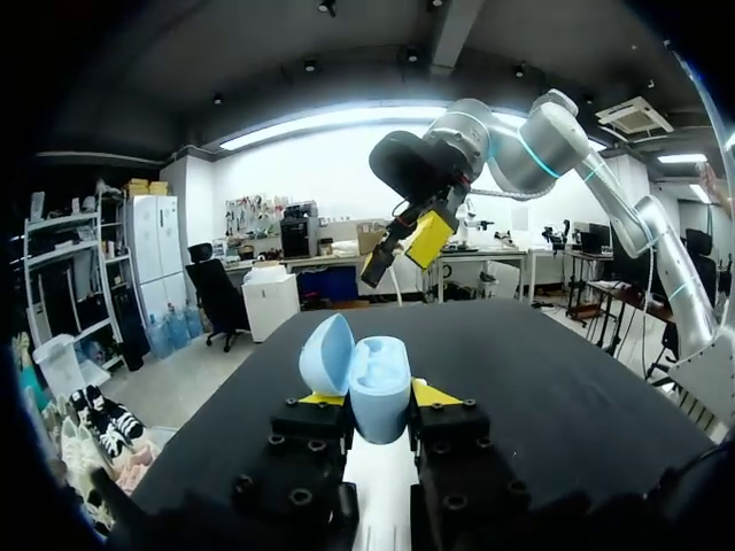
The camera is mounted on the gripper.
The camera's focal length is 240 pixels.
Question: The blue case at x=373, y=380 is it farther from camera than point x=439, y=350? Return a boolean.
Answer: false

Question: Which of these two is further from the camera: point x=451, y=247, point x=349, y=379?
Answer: point x=451, y=247

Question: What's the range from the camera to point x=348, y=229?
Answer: 2.968 m

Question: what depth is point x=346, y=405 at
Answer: 0.091 m

